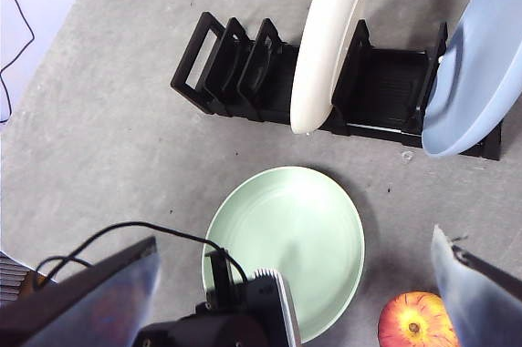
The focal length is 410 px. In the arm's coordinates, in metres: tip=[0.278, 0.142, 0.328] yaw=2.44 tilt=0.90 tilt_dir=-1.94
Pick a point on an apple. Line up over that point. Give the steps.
Apple: at (416, 336)
Spot straight below the gripper: (409, 326)
Offset right in the image ~ 0.005 m
Offset up in the image ~ -0.008 m
Image right, in the arm's axes = (cos(yaw), sin(yaw)) = (cos(2.44), sin(2.44)) = (-0.764, 0.645)
Image up, in the arm's axes = (-sin(yaw), cos(yaw)) = (-0.645, -0.764)
Move = offset right * image right + offset up * image up = 0.005 * (-0.764, 0.645) + (-0.008) * (-0.645, -0.764) = (0.001, 0.009) m
New position = tip + move = (0.278, 0.142) + (0.001, 0.009) = (0.279, 0.151) m
Distance to move = sqrt(0.001**2 + 0.009**2) = 0.009 m
Lined up to begin with (within 0.02 m)? 0.009 < 0.02, so yes
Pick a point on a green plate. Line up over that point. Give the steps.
Green plate: at (288, 220)
Spot straight below the gripper: (409, 326)
Offset right in the image ~ -0.136 m
Offset up in the image ~ 0.126 m
Image right, in the arm's axes = (cos(yaw), sin(yaw)) = (cos(2.44), sin(2.44)) = (-0.764, 0.645)
Image up, in the arm's axes = (-sin(yaw), cos(yaw)) = (-0.645, -0.764)
Move = offset right * image right + offset up * image up = -0.136 * (-0.764, 0.645) + 0.126 * (-0.645, -0.764) = (0.023, -0.184) m
New position = tip + move = (0.278, 0.142) + (0.023, -0.184) = (0.301, -0.042) m
Distance to move = sqrt(0.023**2 + (-0.184)**2) = 0.185 m
Lined up to begin with (within 0.02 m)? 0.185 >= 0.02, so no
